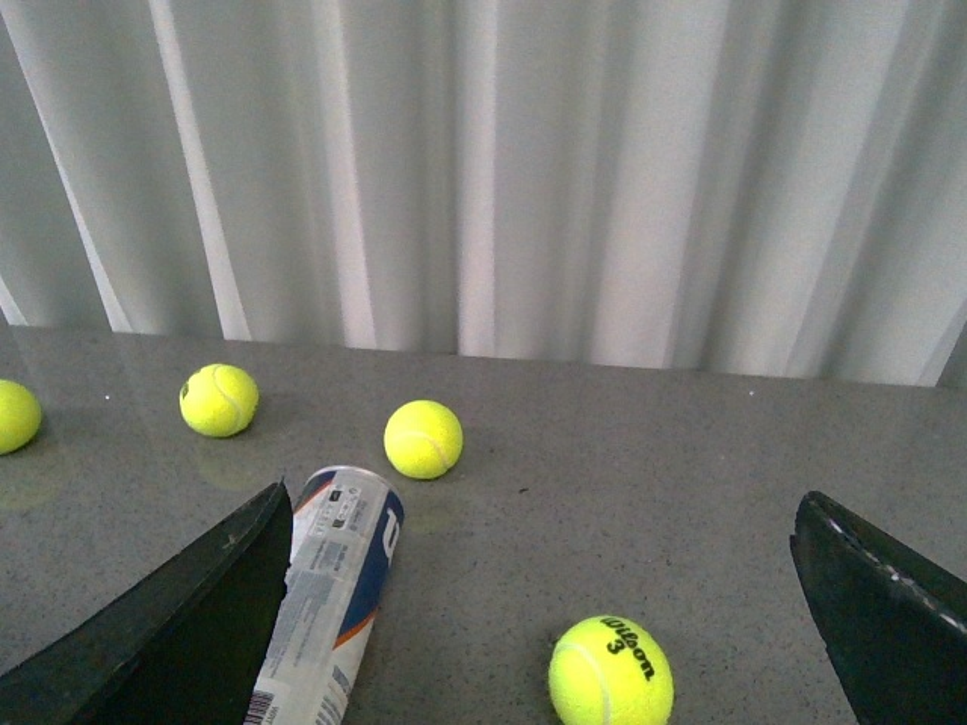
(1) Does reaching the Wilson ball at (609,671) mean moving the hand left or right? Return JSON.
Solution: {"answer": "right"}
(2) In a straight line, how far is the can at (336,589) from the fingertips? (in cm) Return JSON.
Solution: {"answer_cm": 27.2}
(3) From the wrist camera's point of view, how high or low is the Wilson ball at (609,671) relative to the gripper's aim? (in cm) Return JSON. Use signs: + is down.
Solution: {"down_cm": 20.9}
